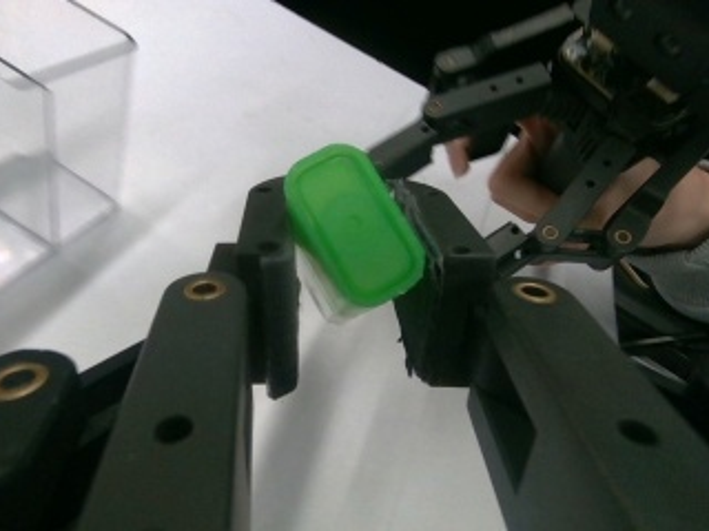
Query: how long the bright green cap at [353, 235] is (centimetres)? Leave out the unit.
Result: 2.9
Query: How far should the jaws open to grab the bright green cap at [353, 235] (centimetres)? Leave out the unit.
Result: 1.7
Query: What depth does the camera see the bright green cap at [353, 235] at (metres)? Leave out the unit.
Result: 0.084
